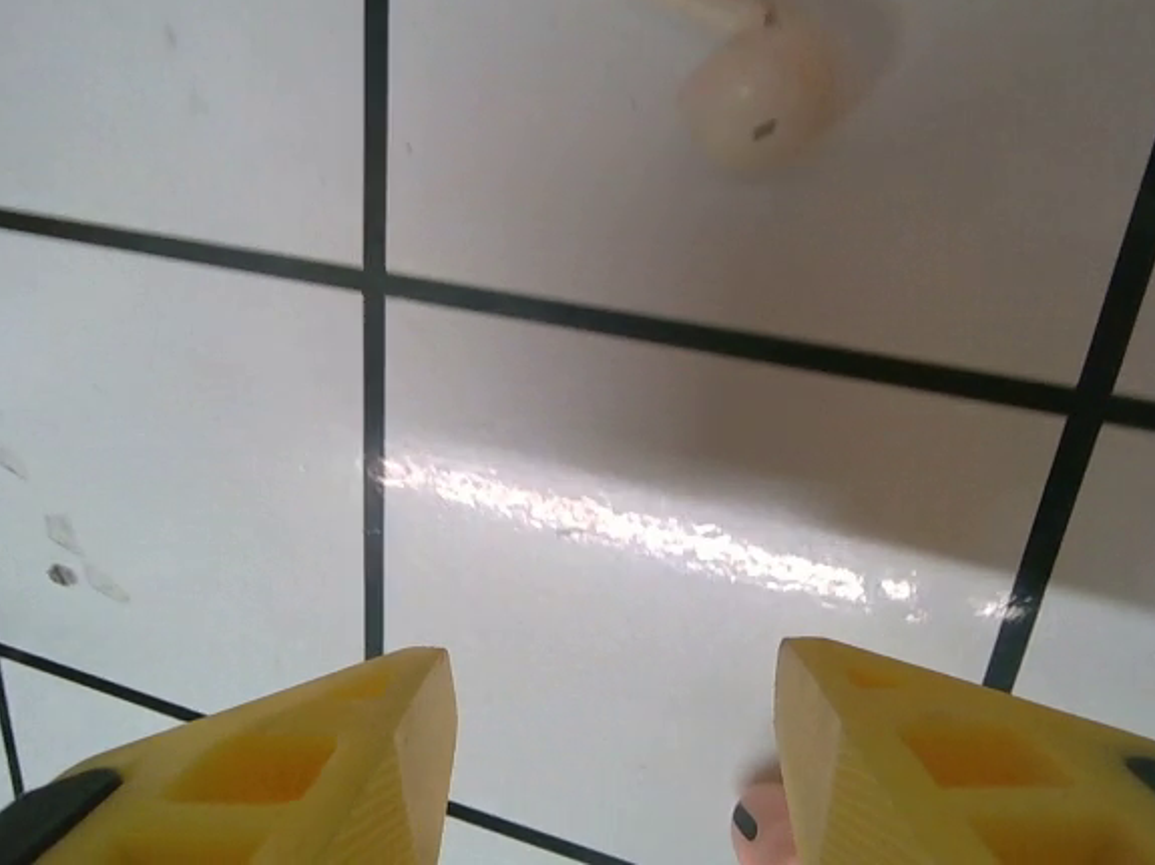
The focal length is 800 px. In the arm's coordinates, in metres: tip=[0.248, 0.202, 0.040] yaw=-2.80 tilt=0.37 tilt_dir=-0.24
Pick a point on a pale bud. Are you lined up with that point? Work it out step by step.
Pale bud: at (728, 71)
Where the gripper would land: (670, 566)
Gap right in the image: about 0.010 m
Gap up in the image: about 0.069 m
Image right, in the arm's axes = (cos(yaw), sin(yaw)) = (cos(-2.80), sin(-2.80)) = (-0.942, -0.335)
Image up, in the arm's axes = (-sin(yaw), cos(yaw)) = (0.335, -0.942)
Move = gap right * image right + gap up * image up = 0.010 * (-0.942, -0.335) + 0.069 * (0.335, -0.942) = (0.014, -0.068) m
Goal = tip + move = (0.248, 0.202) + (0.014, -0.068) = (0.262, 0.134) m
Distance to move = sqrt(0.014^2 + (-0.068)^2) = 0.069 m
Lined up (within 0.02 m)? 0.069 >= 0.02, so no
